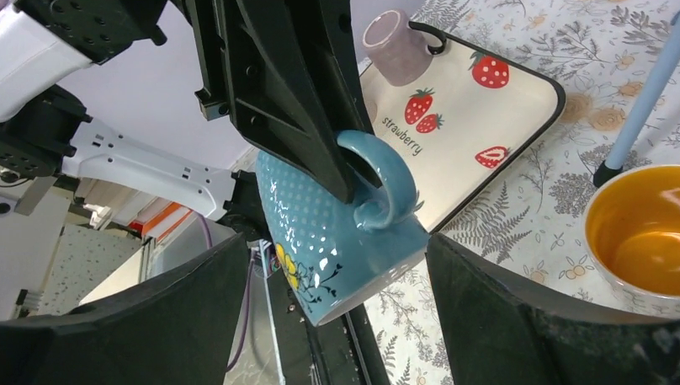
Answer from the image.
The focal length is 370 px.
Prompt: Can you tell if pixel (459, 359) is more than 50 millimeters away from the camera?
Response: Yes.

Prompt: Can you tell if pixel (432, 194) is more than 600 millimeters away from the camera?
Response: No.

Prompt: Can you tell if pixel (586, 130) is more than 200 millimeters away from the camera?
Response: Yes.

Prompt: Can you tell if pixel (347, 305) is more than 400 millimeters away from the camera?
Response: No.

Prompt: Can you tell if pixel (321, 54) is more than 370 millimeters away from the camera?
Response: No.

